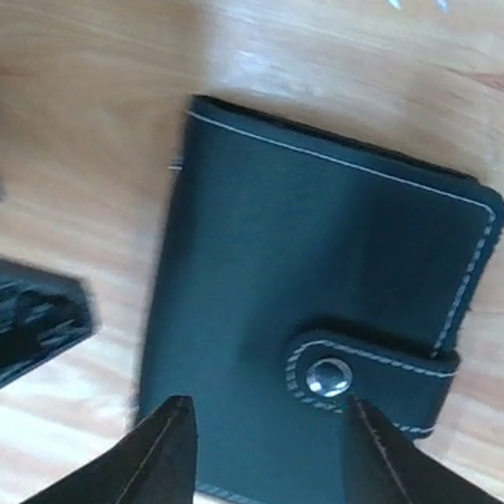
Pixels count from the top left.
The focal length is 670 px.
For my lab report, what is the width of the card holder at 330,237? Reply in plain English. 0.080 meters
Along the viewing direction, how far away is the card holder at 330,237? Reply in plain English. Around 0.158 meters.
